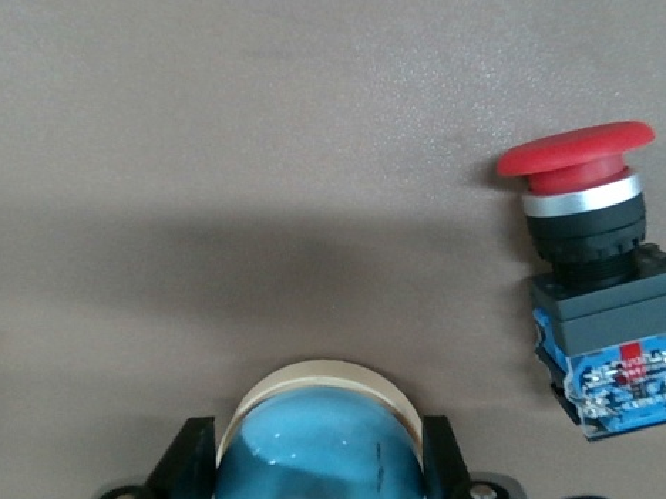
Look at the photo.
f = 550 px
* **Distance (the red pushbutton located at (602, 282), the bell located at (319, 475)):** 0.087 m
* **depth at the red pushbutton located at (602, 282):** 0.137 m
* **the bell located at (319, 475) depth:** 0.140 m
